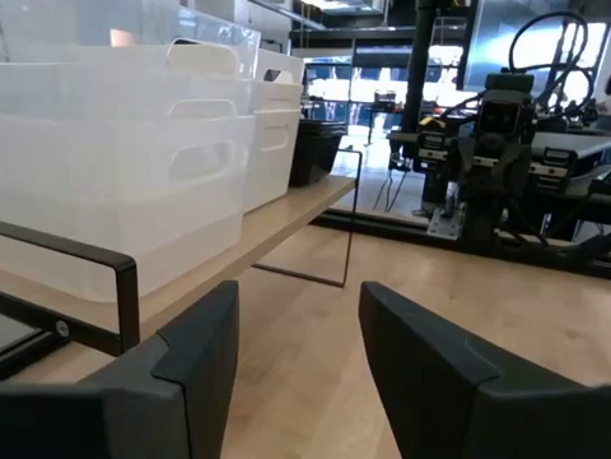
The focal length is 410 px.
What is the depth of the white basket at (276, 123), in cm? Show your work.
Actual size ≈ 8.0 cm
Opposite edges: (264, 203), (278, 111)
Size in pixels = √((278 - 264)² + (203 - 111)²) = 93 px
Depth = focal length × actual size / size in pixels = 410 × 8.0 / 93 = 35.3 cm
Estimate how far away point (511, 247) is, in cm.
67.5
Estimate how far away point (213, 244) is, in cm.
25.5
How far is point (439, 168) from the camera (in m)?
0.572
